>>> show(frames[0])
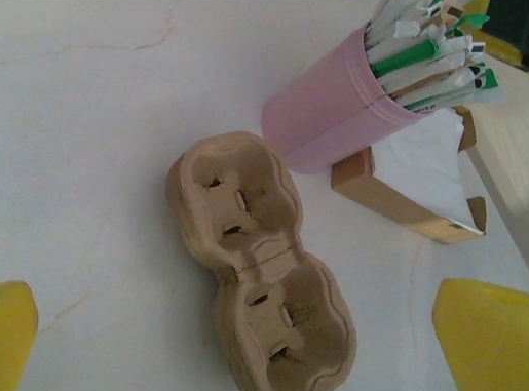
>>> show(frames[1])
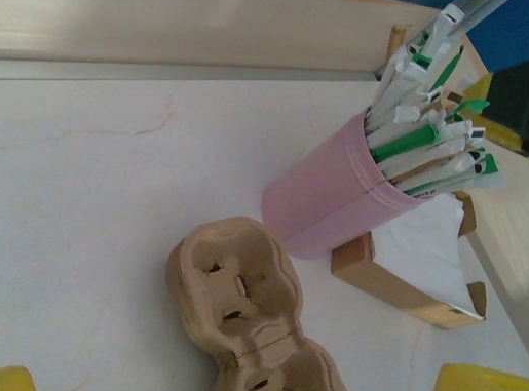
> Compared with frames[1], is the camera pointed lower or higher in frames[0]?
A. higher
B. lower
B
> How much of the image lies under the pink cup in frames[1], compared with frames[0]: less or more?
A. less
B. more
A
